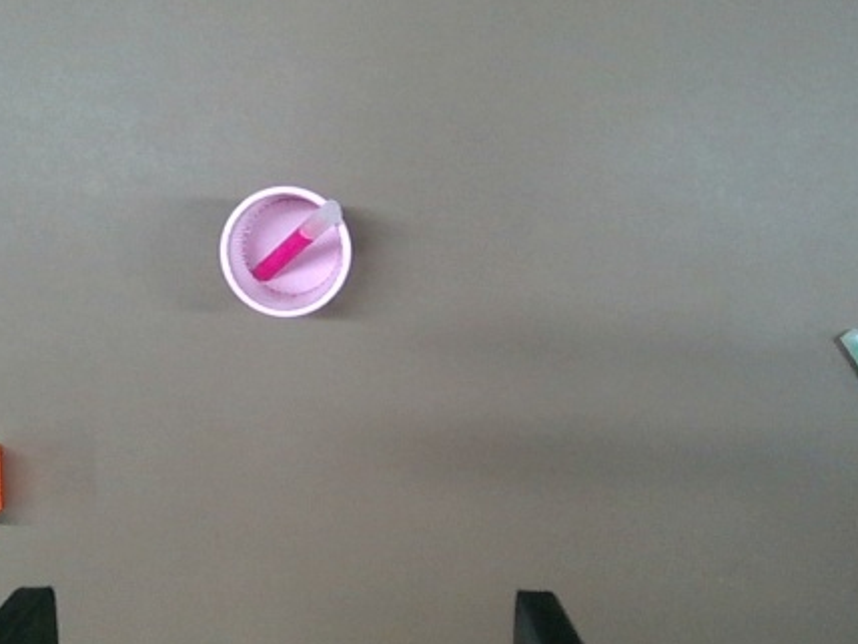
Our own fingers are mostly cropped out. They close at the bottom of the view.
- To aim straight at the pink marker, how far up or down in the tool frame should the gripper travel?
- 118 mm up
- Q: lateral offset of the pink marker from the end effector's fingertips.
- 3 mm to the right
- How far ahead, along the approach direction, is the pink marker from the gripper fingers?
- 392 mm
